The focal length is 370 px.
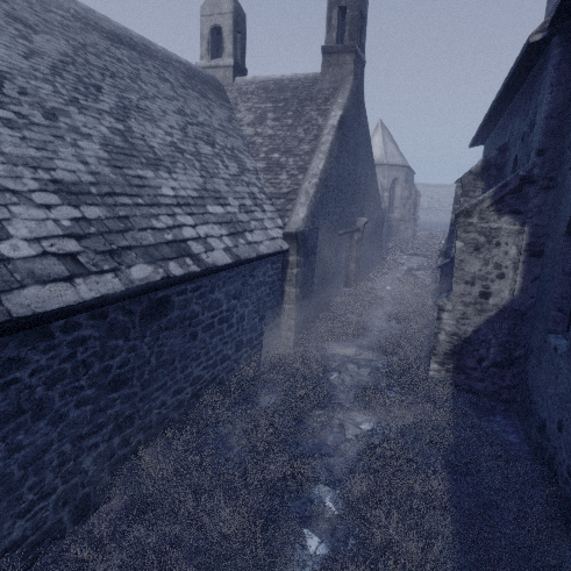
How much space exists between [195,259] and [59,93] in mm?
3871

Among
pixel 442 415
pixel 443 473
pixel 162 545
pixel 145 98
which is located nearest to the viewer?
pixel 162 545

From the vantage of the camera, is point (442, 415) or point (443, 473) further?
point (442, 415)

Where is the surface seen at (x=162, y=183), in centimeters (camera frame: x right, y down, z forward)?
(-229, -195, 715)

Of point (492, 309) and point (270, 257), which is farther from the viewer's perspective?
point (270, 257)

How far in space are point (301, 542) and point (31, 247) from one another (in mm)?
4550

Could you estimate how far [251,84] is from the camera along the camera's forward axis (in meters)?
15.6

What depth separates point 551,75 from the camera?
594 centimetres

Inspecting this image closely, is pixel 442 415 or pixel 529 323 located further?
pixel 529 323

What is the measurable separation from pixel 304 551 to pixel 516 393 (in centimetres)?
533

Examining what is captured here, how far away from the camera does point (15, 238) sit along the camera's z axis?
14.0 ft

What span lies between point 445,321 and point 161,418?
5657mm

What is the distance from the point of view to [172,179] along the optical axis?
7.51m

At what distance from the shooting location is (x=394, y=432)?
6.69 m

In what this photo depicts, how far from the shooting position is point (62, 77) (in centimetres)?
715

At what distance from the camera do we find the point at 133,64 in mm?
10275

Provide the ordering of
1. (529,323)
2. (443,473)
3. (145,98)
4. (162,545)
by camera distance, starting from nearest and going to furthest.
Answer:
(162,545) → (443,473) → (529,323) → (145,98)

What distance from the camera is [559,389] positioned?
508 cm

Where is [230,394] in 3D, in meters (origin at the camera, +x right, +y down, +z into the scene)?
(-1.00, 2.06, 7.36)

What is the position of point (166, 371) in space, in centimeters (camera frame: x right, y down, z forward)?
(-182, 132, 608)

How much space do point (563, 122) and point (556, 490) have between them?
588cm

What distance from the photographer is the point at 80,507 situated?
498 centimetres

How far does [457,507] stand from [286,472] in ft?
7.56
